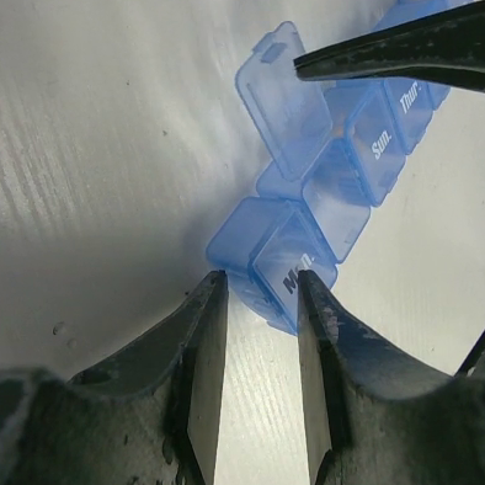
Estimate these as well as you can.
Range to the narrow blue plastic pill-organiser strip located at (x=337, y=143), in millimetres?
The narrow blue plastic pill-organiser strip located at (x=337, y=143) sits about 152 millimetres away.

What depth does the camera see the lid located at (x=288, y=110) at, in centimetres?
That's 14.3 centimetres.

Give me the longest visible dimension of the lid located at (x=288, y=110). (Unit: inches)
That's around 1.5 inches.

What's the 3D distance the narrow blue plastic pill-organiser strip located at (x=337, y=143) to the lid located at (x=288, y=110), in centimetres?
Approximately 2.0 centimetres.

